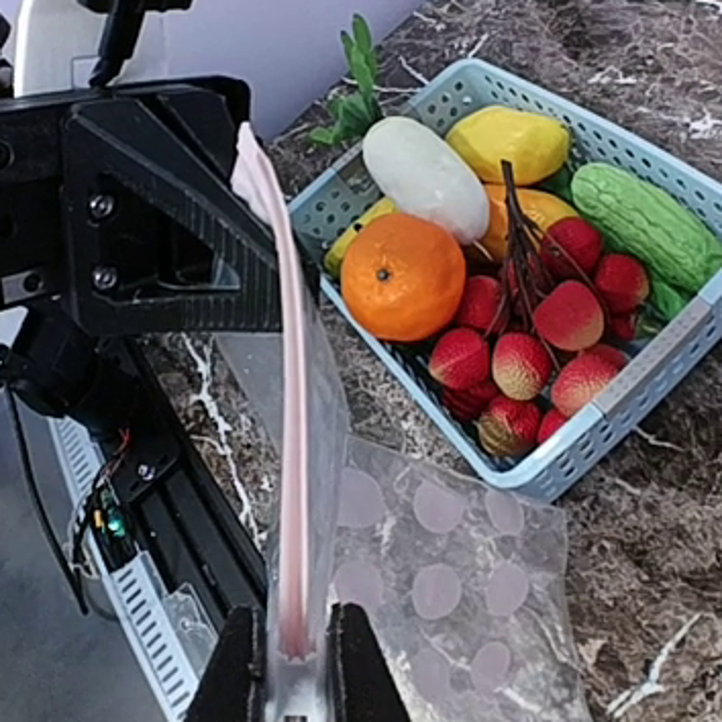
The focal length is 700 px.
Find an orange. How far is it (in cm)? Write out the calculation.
Pixel: (402, 270)
Edges: (382, 339), (422, 219)
Span in the image = √((422 − 382)² + (339 − 219)²) = 126 px
Real span ≈ 7.1 cm
Distance from the camera = focal length × real span / span in the image = 700 × 7.1 / 126 = 39.4 cm
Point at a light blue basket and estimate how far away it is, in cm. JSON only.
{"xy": [343, 192], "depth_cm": 53.8}
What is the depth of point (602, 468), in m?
0.375
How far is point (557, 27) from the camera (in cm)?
61.6
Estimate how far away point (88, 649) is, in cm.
48.9
